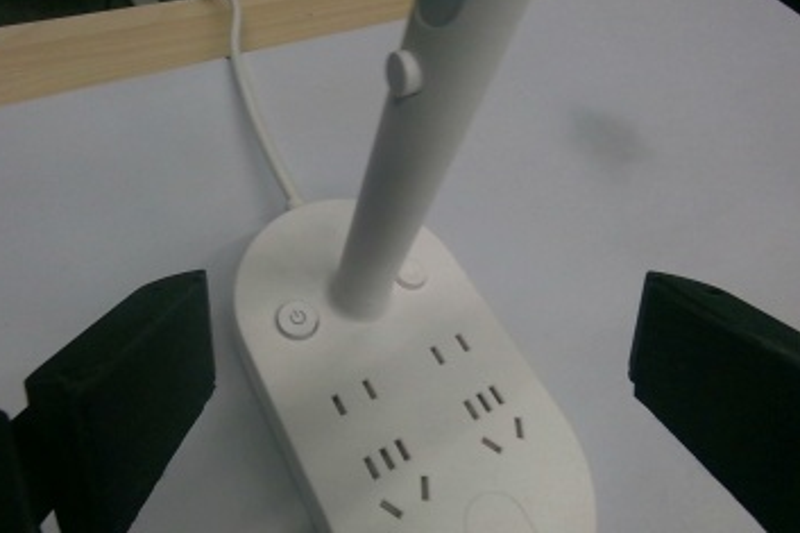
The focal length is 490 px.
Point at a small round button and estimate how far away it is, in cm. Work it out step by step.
Pixel: (298, 318)
Edge pixels: (277, 320), (318, 320)
Size in pixels = 318 - 277 = 41 px
Physical size ≈ 1.6 cm
Depth = focal length · physical size / size in pixels = 490 · 1.6 / 41 = 19.1 cm
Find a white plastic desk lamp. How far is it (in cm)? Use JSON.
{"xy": [431, 447], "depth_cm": 17.6}
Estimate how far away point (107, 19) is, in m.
0.338
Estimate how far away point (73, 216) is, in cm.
23.1
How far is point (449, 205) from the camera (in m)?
0.283
